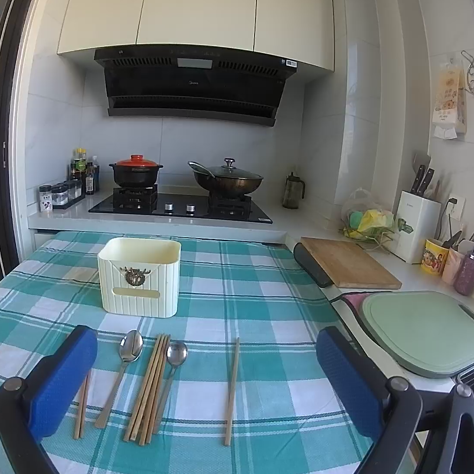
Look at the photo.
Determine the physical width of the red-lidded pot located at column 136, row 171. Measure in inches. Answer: 7.9
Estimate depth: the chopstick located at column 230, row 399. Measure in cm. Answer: 35.4
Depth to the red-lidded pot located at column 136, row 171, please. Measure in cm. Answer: 109.3
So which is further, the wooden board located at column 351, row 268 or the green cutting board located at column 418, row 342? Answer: wooden board
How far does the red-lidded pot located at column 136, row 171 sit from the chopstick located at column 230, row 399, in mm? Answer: 983
